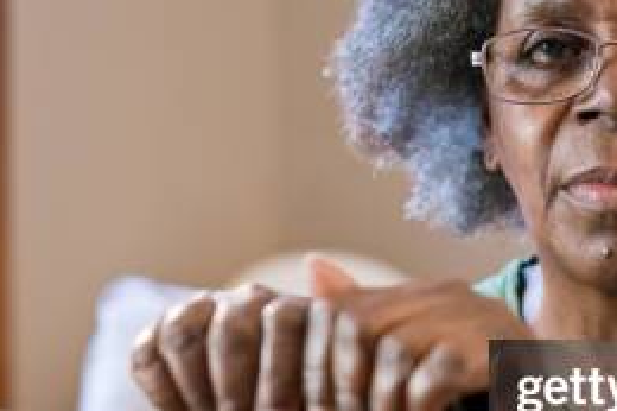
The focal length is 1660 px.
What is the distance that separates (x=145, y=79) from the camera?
7.85 feet

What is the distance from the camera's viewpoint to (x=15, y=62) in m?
2.26

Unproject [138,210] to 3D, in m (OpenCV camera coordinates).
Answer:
(-0.24, 0.01, 2.40)

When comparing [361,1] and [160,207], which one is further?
[160,207]

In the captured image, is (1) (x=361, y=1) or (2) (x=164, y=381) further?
(1) (x=361, y=1)

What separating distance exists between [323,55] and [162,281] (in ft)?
1.33

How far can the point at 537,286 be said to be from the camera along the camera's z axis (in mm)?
1242

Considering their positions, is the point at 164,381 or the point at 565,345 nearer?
the point at 164,381

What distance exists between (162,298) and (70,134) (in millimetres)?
392

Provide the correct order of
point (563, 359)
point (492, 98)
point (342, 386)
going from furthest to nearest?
point (492, 98) > point (563, 359) > point (342, 386)

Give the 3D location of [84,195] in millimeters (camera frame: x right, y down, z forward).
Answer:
(-314, -13, 2332)

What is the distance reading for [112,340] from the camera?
2032mm

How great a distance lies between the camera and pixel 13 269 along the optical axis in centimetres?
228

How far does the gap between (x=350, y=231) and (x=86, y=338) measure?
1.32ft

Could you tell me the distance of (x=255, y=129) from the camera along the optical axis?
251 centimetres

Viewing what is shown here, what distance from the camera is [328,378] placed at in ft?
2.18

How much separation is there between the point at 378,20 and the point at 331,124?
1.07 m

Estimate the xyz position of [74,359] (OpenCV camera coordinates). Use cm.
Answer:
(-33, 22, 235)

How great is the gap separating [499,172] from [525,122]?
22 centimetres

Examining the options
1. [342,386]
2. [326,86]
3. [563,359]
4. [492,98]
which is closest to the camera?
[342,386]

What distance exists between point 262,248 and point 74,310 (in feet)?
1.11

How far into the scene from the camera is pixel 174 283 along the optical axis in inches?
95.5

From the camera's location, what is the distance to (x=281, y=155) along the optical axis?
8.24 feet
